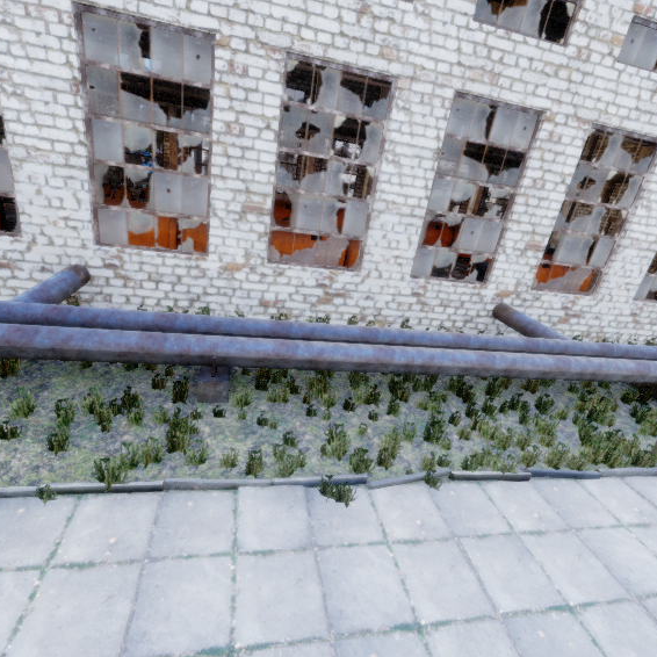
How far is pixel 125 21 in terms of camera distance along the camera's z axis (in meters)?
8.25

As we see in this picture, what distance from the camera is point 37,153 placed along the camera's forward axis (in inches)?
340

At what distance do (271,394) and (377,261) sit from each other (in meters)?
5.84

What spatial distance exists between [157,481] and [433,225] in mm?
25038

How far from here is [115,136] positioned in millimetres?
23866

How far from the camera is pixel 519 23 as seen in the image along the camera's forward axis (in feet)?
50.5

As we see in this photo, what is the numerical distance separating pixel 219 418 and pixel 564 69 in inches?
496

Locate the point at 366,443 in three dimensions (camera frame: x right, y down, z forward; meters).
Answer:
(0.68, 2.11, 6.77)

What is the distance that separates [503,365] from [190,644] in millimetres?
7353

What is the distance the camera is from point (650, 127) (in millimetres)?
11480

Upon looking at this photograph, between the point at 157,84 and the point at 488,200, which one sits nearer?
the point at 157,84

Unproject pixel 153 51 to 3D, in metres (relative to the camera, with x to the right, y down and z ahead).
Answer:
(-10.65, -16.82, 22.61)

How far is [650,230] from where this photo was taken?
1296cm

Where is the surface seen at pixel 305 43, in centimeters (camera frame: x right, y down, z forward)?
(-55, -675, 889)

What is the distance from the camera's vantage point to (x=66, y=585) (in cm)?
383

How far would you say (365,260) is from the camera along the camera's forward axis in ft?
37.1

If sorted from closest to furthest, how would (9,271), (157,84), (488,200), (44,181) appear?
1. (44,181)
2. (9,271)
3. (157,84)
4. (488,200)

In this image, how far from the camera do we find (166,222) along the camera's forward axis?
12559 mm

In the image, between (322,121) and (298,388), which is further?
(322,121)

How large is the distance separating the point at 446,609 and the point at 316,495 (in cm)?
211

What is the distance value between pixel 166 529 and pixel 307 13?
10.7m

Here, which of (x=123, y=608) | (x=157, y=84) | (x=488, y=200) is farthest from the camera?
(x=488, y=200)

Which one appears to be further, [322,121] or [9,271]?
[322,121]
